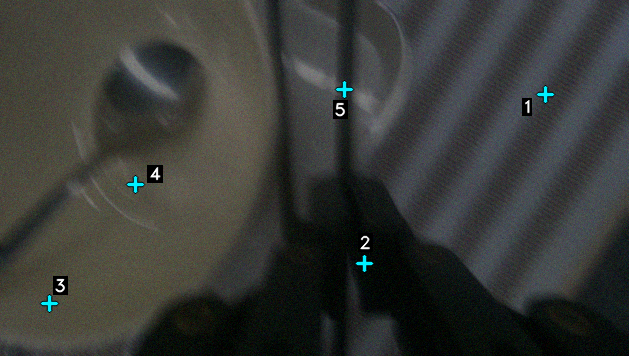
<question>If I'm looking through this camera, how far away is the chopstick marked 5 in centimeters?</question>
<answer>about 11.8 centimeters</answer>
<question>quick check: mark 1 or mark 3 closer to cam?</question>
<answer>mark 3</answer>
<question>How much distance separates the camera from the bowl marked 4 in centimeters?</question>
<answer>about 13.9 centimeters</answer>
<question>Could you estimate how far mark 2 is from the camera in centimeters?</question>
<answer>about 8.0 centimeters</answer>
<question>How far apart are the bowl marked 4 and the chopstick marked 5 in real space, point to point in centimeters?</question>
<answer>about 9.8 centimeters</answer>
